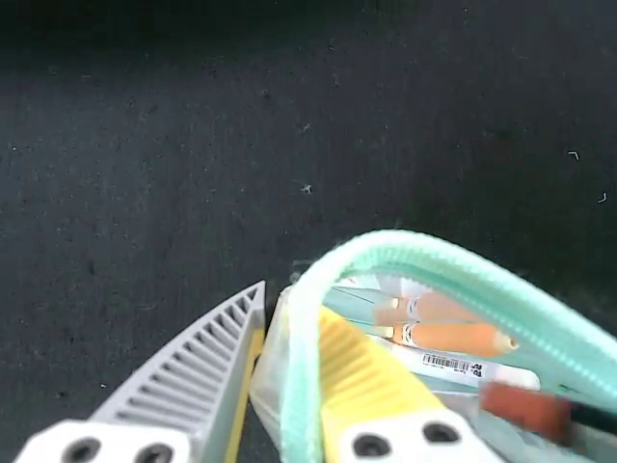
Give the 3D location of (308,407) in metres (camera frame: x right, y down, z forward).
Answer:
(0.002, 0.037, 0.089)

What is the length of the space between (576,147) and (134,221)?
0.185 metres

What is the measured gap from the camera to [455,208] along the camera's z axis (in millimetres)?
183

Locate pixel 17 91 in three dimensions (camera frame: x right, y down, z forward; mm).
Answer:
(-112, -54, 176)

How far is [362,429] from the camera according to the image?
76 mm

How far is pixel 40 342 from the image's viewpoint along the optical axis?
19.0 cm

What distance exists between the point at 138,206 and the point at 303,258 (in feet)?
0.234

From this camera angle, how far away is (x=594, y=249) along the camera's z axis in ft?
0.613

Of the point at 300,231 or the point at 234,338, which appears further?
the point at 300,231

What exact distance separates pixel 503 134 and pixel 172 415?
6.37 inches

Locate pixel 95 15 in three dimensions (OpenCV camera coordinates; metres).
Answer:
(-0.079, -0.082, 0.172)

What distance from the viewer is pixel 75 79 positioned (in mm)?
175

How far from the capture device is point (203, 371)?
0.309 feet

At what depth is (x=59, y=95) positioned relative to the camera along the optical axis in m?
0.175

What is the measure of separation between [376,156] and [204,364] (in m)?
0.115

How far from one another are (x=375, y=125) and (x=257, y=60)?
0.054 meters

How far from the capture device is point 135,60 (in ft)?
0.570

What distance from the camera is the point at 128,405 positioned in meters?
0.085

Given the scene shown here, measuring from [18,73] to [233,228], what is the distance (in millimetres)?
104

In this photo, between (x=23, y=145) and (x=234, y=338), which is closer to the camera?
(x=234, y=338)

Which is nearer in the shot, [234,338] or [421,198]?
[234,338]
